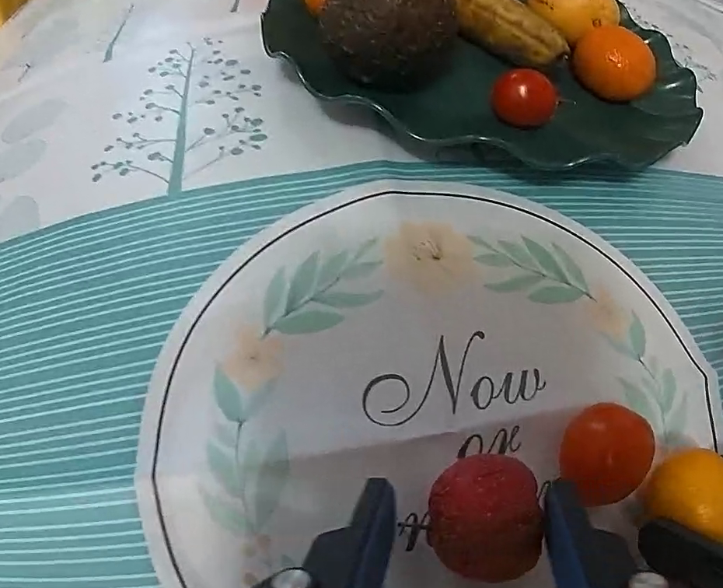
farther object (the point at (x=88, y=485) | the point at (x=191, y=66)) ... the point at (x=191, y=66)
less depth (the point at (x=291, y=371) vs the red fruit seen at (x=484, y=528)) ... the red fruit seen at (x=484, y=528)
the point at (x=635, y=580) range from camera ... 61 millimetres
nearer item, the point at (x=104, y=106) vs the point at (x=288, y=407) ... the point at (x=288, y=407)
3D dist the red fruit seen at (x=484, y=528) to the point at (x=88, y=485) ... 121 millimetres
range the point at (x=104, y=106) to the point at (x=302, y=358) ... 188 millimetres
